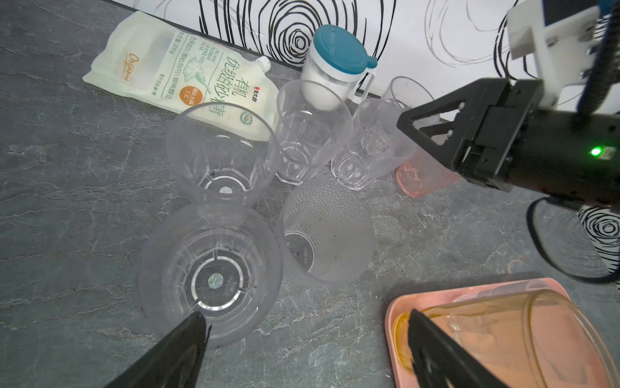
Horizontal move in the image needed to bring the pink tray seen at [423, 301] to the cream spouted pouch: left.
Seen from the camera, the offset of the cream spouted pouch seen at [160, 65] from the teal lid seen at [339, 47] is 22.6 cm to the left, 4.2 cm down and 3.3 cm back.
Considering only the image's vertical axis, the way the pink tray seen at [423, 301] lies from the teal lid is down.
